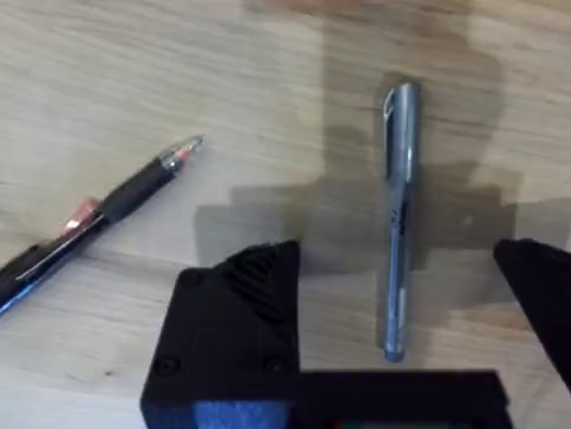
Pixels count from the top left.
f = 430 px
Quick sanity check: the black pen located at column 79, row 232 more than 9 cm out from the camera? Yes
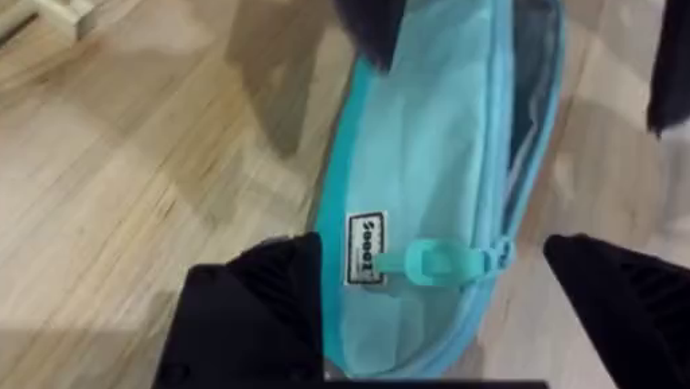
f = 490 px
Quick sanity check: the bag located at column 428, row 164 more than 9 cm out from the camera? Yes
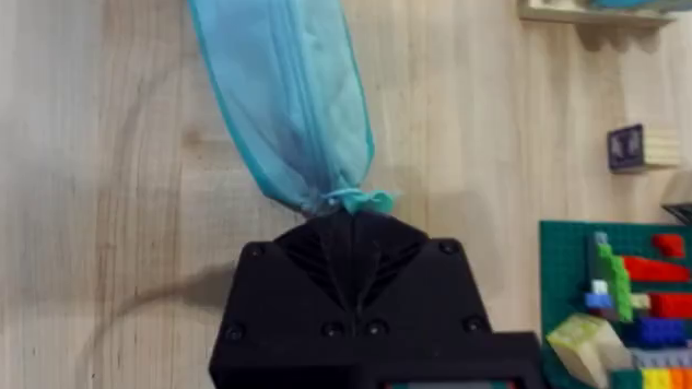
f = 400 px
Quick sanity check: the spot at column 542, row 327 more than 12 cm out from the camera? Yes
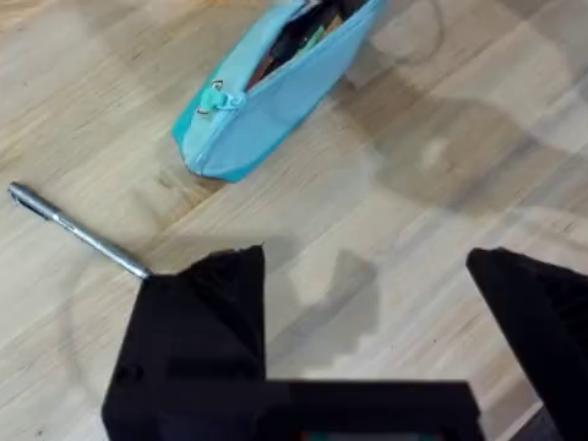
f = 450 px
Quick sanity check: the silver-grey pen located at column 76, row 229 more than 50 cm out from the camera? No
